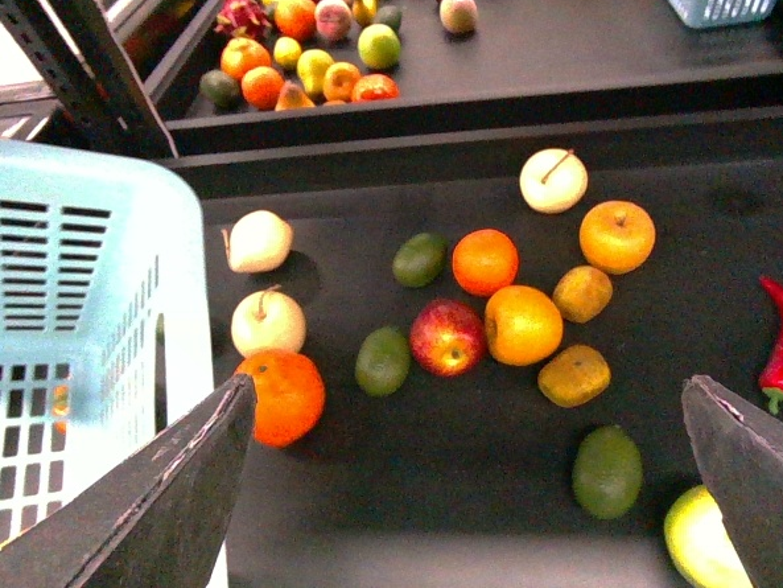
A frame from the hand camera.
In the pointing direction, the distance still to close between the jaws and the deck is 9.7 inches.
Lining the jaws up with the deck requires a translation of 1.2 inches right and 14.7 inches down.
